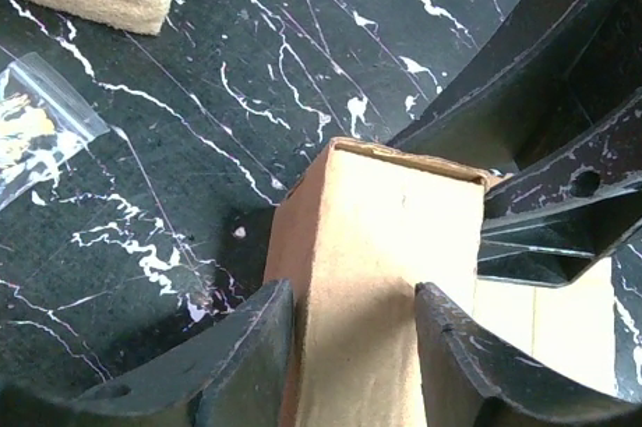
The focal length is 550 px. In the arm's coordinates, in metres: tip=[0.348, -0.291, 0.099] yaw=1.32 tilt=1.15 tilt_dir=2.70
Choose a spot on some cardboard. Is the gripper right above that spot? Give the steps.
Cardboard: at (376, 221)
Spot straight below the gripper: (351, 296)
Offset right in the picture ~ 0.005 m
Offset up in the picture ~ 0.020 m
Picture right, in the arm's axes = (cos(yaw), sin(yaw)) = (cos(1.32), sin(1.32)) = (0.248, 0.969)
Picture up, in the arm's axes = (-sin(yaw), cos(yaw)) = (-0.969, 0.248)
Move = offset right * picture right + offset up * picture up = 0.005 * (0.248, 0.969) + 0.020 * (-0.969, 0.248) = (-0.018, 0.010) m
New position = tip + move = (0.348, -0.291) + (-0.018, 0.010) = (0.330, -0.281) m
Distance to move = sqrt((-0.018)**2 + 0.010**2) = 0.021 m
Lined up (within 0.02 m)? 0.021 >= 0.02, so no
